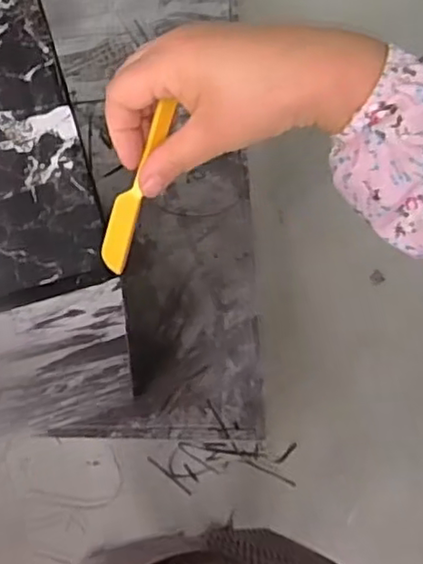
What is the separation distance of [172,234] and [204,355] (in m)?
0.25

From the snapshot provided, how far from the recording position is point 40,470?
1.30m

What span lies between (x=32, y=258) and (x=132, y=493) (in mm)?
1091

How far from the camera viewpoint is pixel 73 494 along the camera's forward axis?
52.13 inches

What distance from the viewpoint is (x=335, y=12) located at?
1878 mm

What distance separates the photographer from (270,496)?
1380mm

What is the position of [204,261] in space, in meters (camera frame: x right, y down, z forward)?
(-0.017, -0.047, 1.317)

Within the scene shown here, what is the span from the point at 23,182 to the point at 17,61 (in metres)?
0.09

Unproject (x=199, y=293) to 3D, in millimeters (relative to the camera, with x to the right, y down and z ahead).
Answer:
(-28, 19, 1303)

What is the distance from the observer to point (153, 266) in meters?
1.32

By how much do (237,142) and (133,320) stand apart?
0.96 meters

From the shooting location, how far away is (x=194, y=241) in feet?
4.35

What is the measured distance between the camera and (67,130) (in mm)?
393

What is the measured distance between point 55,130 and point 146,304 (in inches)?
36.46

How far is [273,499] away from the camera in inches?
54.31

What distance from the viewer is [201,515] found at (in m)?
1.37

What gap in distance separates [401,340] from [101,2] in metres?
1.04

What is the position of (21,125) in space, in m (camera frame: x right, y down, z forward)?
(-0.122, -0.100, 0.389)
